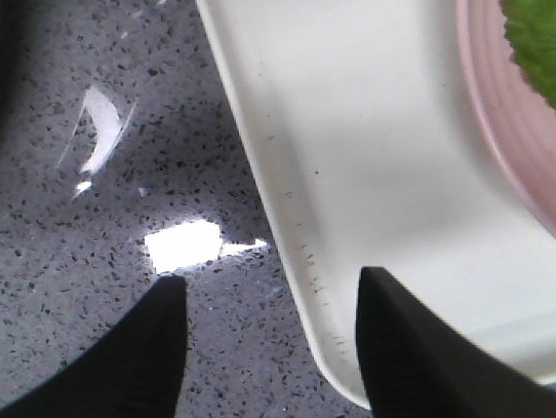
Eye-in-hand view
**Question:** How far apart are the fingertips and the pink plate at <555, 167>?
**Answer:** 11 cm

